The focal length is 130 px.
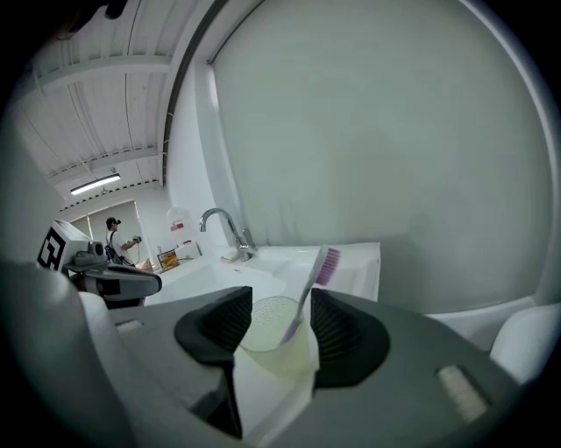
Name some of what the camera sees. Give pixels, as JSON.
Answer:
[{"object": "toothbrush", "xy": [316, 279]}, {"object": "pale green cup", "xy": [273, 342]}]

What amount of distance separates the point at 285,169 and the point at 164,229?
4.477 metres

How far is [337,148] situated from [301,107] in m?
0.238

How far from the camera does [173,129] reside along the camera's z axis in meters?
1.285

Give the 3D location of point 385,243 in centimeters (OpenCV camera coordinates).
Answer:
(34.2, 6.9, 37.0)

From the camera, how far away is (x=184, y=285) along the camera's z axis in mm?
575

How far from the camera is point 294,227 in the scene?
1.961 feet

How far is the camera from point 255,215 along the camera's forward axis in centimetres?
76.7

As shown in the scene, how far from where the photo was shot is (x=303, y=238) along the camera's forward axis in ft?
1.897

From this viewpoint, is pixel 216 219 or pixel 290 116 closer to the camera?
pixel 290 116

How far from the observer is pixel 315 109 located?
395mm

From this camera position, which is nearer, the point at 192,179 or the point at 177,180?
the point at 192,179

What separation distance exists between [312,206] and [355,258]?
0.879ft

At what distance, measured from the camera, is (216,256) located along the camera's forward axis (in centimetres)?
75.1

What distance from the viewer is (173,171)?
5.316 ft

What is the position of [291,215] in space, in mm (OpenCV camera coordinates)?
(44, -32, 594)

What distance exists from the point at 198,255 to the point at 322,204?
63.07 inches

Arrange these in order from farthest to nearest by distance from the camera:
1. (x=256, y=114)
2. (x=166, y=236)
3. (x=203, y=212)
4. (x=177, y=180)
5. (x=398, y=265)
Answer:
(x=166, y=236), (x=177, y=180), (x=203, y=212), (x=256, y=114), (x=398, y=265)
